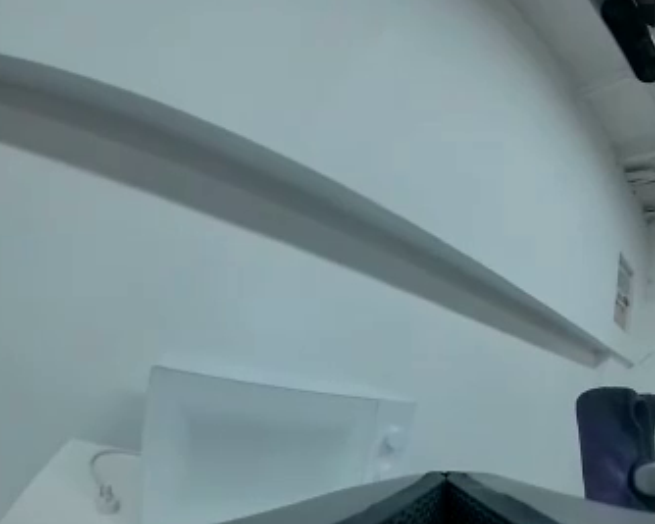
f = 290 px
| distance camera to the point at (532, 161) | 1135mm |
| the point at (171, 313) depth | 766mm |
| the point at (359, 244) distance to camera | 974mm |
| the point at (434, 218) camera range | 889mm |
